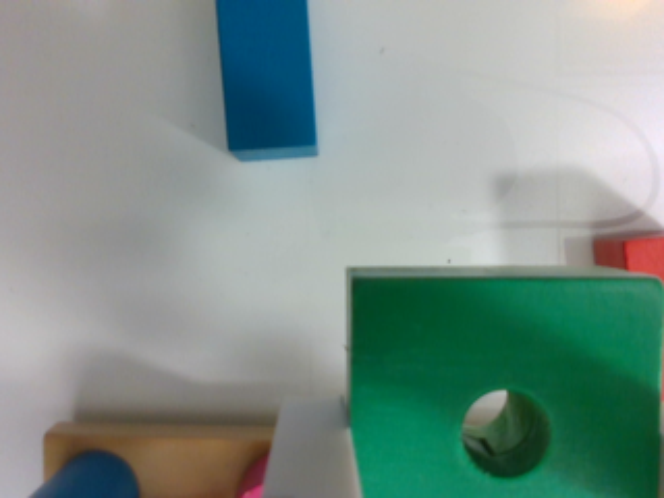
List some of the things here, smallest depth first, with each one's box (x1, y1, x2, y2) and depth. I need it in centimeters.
red block: [593, 237, 664, 280], 20.1 cm
blue rectangular block: [216, 0, 317, 160], 20.3 cm
wooden peg board: [44, 423, 274, 498], 21.4 cm

